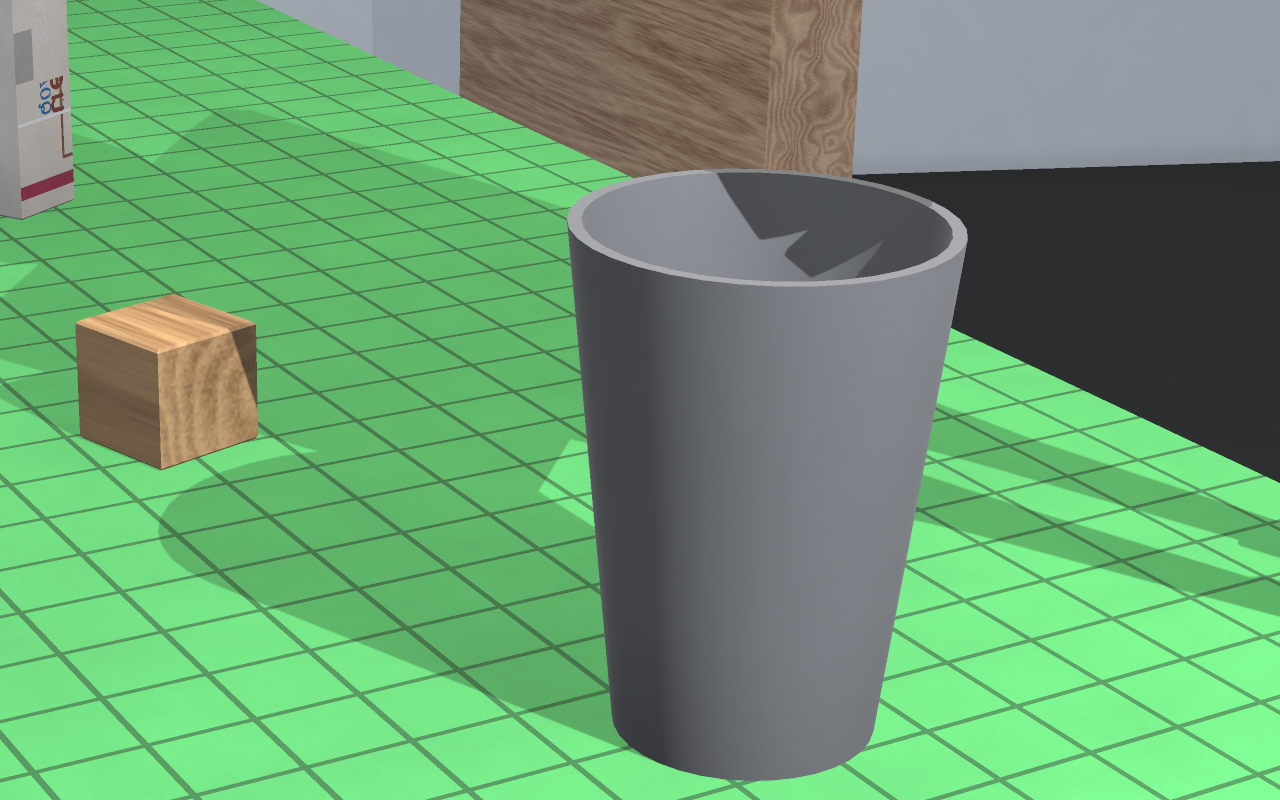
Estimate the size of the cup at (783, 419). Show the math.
Real size ≈ 13.1 cm
Edge pixels: (761, 169), (816, 773)
Size in pixels = sqrt((816 - 761)^2 + (773 - 169)^2) = 606 px
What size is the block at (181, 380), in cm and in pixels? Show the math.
Real size ≈ 4.7 cm
Edge pixels: (78, 385), (256, 378)
Size in pixels = sqrt((256 - 78)^2 + (385 - 378)^2) = 178 px
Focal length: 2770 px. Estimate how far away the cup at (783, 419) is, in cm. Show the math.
Distance = focal length * real size / size in pixels = 2770 * 13.1 / 606 = 59.9 cm
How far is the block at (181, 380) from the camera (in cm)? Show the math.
Distance = focal length * real size / size in pixels = 2770 * 4.7 / 178 = 73.1 cm
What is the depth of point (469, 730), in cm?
59.9
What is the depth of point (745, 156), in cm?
265.6
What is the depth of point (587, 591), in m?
0.669
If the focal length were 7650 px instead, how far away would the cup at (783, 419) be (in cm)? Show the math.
Distance = focal length * real size / size in pixels = 7650 * 13.1 / 606 = 165.4 cm
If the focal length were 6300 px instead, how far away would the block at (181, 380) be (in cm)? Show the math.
Distance = focal length * real size / size in pixels = 6300 * 4.7 / 178 = 166.3 cm
